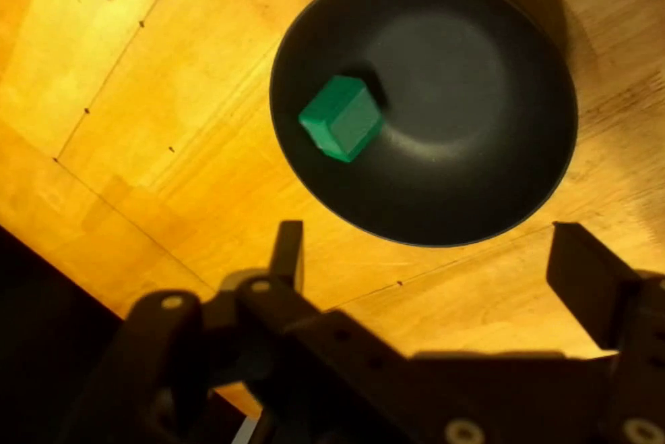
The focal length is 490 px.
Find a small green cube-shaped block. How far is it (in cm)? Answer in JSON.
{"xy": [343, 120], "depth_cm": 30.8}
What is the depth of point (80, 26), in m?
0.40
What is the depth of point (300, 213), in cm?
44.6
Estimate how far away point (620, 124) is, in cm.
29.7
